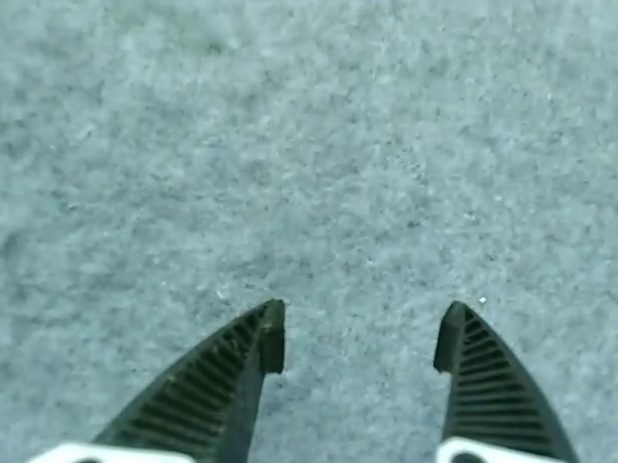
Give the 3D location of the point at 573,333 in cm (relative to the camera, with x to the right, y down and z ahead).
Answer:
(8.7, 3.4, 14.8)

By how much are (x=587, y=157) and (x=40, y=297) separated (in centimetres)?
17.9

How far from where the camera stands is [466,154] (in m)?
0.15

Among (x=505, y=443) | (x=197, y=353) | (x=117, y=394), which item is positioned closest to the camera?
(x=505, y=443)

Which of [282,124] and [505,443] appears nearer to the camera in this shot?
[505,443]

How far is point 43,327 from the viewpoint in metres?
0.13

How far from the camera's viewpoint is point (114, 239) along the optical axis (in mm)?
133

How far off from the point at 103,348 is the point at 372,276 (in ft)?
0.27

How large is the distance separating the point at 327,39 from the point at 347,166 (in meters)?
0.04

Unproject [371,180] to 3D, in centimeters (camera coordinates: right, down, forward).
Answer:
(2.0, -1.6, 14.5)

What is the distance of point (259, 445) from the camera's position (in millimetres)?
131

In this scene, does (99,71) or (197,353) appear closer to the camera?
(197,353)

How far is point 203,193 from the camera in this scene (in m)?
0.14

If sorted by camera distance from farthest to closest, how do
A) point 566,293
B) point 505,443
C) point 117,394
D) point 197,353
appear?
point 566,293, point 117,394, point 197,353, point 505,443

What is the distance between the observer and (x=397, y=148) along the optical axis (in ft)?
0.48

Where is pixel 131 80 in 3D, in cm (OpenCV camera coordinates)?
(-5.3, -4.6, 13.8)

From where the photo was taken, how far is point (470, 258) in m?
0.15

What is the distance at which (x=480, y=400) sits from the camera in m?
0.09

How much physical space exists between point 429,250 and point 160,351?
8.7 centimetres

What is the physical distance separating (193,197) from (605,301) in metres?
0.14

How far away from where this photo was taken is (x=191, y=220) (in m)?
0.14

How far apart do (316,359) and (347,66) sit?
9.4 cm
